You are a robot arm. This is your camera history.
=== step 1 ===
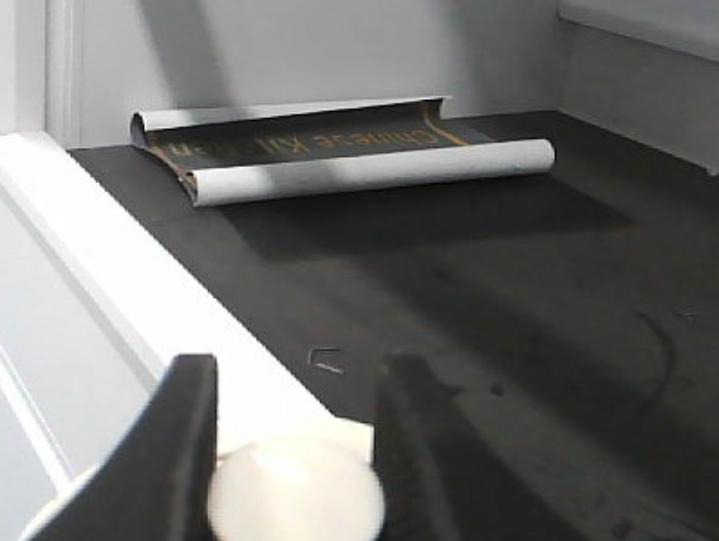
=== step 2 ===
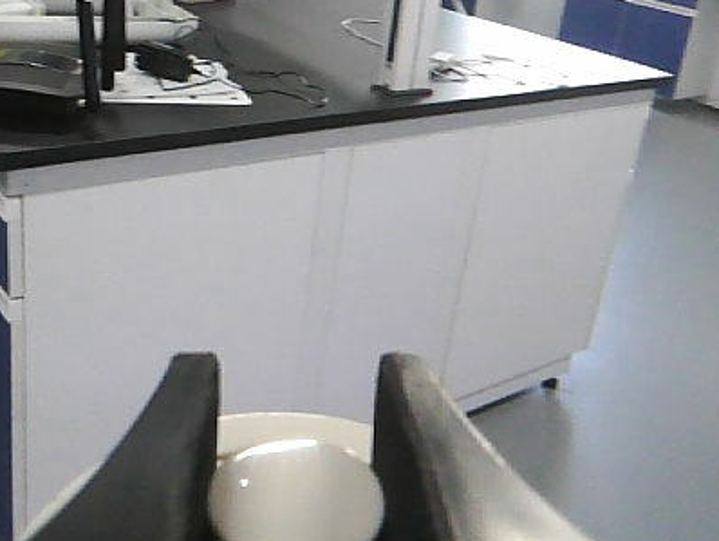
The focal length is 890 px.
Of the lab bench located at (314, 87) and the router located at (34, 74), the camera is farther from the lab bench.
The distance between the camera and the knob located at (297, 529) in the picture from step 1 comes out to 10.8 cm.
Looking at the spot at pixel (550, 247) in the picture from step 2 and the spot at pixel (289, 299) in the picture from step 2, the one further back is the spot at pixel (550, 247) in the picture from step 2.
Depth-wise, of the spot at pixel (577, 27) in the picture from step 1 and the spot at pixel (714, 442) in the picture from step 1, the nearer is the spot at pixel (714, 442) in the picture from step 1.
